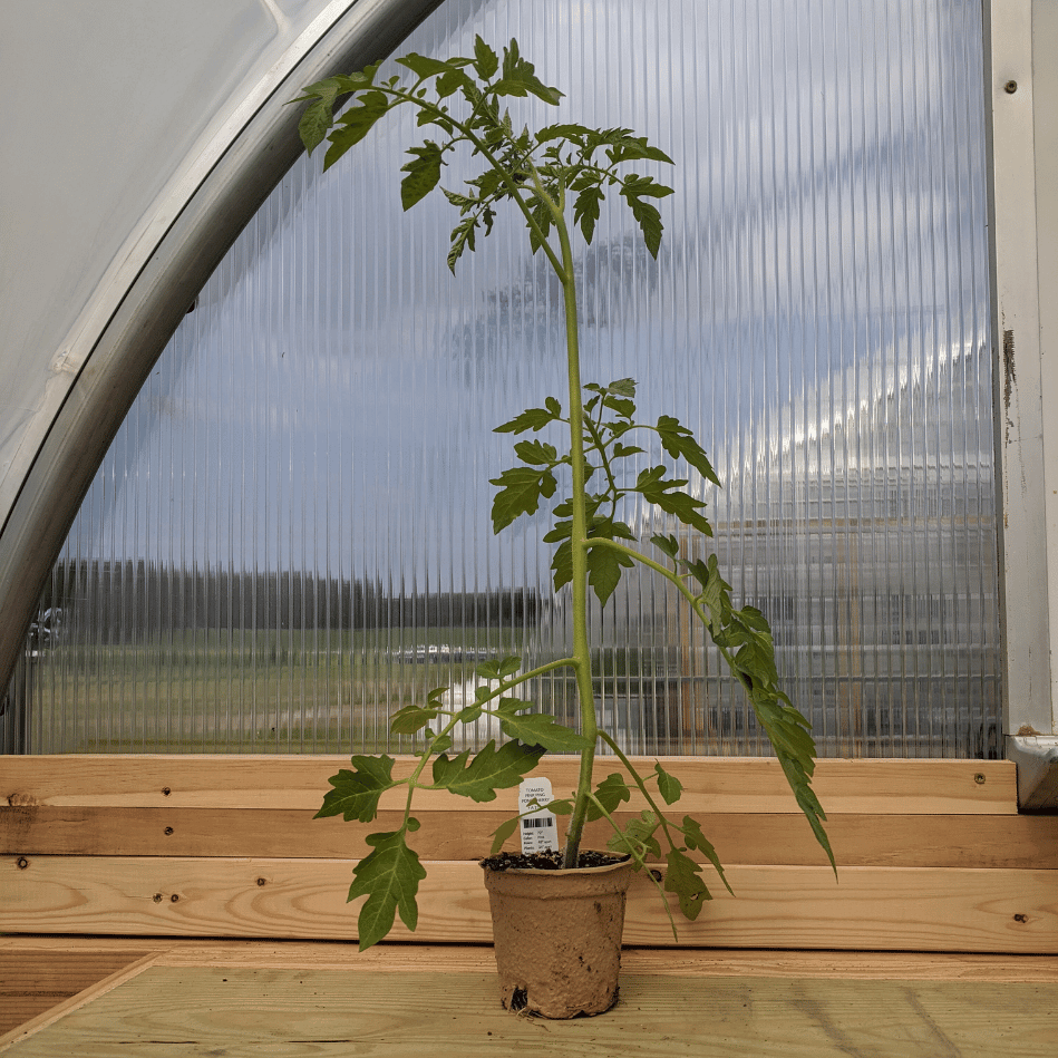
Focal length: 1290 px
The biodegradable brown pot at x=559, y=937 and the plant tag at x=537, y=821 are 103 mm apart.
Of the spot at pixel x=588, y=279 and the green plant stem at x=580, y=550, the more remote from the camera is the spot at pixel x=588, y=279.
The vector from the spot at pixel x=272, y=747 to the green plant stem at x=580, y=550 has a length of 376 mm.
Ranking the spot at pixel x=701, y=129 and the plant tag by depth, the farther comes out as the spot at pixel x=701, y=129.
